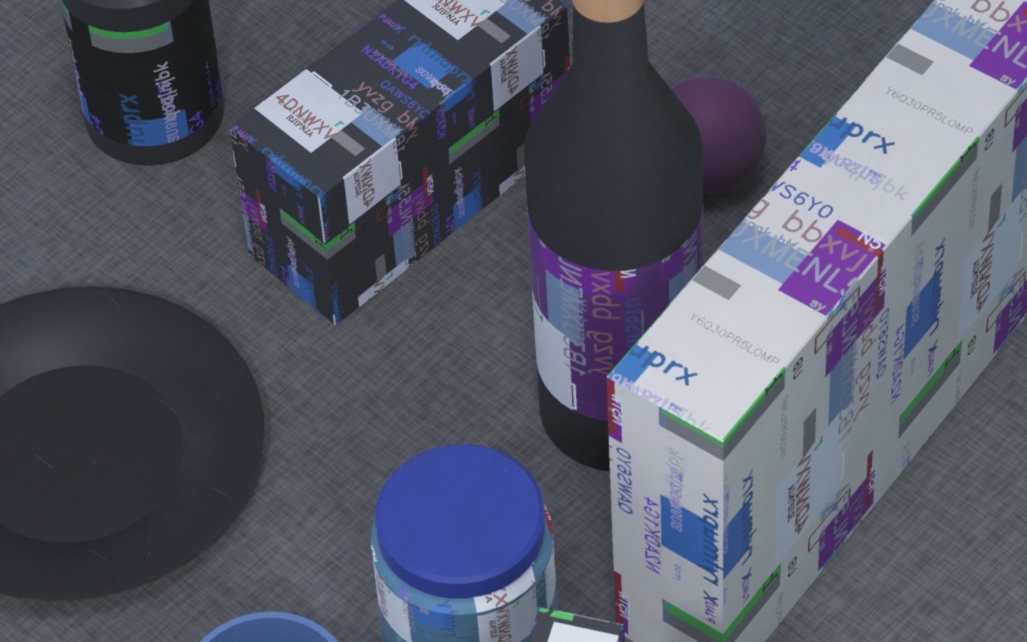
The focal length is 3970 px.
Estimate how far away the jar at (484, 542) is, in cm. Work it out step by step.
True size ≈ 7.5 cm
Edge pixels: (372, 549), (553, 539)
Size in the image = √((553 − 372)² + (549 − 539)²) = 181 px
Distance from the camera = focal length × true size ÷ size in the image = 3970 × 7.5 ÷ 181 = 164.5 cm
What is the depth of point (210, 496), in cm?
179.7
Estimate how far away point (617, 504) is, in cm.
167.5
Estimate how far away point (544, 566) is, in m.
1.636
